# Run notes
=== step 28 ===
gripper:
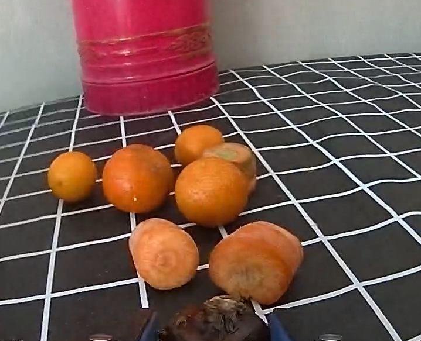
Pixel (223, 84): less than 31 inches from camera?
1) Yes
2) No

1) Yes

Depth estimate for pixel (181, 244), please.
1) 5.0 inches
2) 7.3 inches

2) 7.3 inches

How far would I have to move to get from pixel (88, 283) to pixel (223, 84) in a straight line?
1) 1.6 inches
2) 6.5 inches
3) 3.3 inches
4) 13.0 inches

4) 13.0 inches

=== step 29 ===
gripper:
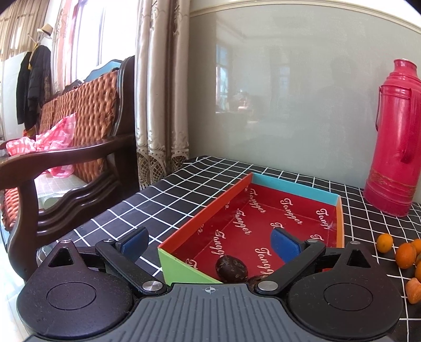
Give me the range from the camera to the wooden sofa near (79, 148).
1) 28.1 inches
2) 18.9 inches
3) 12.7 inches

2) 18.9 inches

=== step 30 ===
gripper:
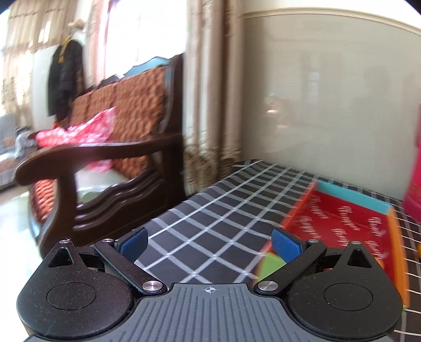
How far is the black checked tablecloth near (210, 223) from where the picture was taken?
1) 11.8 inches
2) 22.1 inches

1) 11.8 inches

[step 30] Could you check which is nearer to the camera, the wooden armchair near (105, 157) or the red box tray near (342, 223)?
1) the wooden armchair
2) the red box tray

2) the red box tray

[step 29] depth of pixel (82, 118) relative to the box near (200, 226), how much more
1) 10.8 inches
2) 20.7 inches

2) 20.7 inches

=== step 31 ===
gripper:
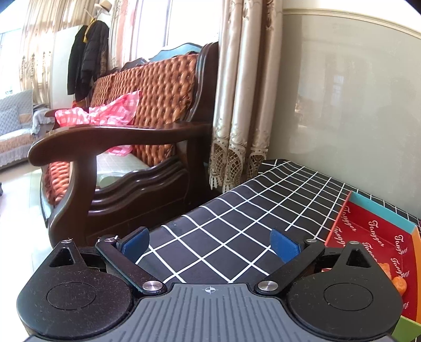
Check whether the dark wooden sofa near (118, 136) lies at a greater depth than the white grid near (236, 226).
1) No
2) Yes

2) Yes

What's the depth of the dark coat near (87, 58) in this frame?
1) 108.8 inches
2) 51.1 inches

2) 51.1 inches

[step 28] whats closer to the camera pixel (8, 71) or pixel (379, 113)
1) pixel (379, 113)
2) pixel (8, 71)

1) pixel (379, 113)

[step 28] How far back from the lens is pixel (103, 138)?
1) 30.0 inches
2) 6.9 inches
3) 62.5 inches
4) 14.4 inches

4) 14.4 inches

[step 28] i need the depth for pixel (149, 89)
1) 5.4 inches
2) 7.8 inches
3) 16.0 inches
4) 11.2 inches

3) 16.0 inches

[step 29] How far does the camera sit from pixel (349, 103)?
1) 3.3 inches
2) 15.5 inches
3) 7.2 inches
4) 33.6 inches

2) 15.5 inches

